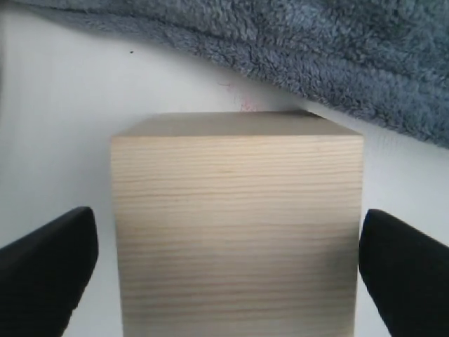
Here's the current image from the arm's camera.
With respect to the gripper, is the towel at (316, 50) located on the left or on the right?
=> Right, I think.
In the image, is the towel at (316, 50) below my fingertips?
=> No.
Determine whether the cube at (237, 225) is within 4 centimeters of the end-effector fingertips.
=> yes
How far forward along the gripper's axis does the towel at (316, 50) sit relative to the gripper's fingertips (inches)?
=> 1.5 inches more.
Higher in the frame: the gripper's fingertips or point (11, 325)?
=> In the frame, the gripper's fingertips appear higher than point (11, 325).
